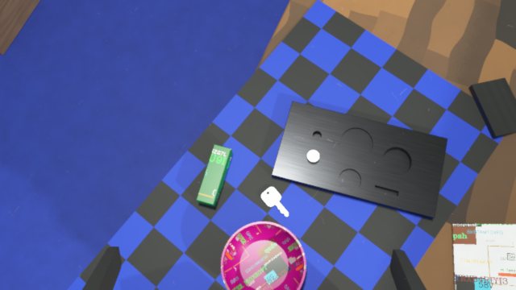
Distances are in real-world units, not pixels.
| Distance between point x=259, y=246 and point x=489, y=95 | 359mm |
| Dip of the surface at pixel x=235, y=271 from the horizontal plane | 44° |
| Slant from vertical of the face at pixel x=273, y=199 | 89° |
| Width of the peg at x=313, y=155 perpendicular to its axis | 15mm |
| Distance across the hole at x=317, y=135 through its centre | 12mm |
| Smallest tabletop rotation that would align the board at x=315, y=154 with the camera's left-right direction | 16° |
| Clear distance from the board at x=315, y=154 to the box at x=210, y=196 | 58mm |
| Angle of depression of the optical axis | 73° |
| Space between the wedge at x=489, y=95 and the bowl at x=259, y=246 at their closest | 286mm |
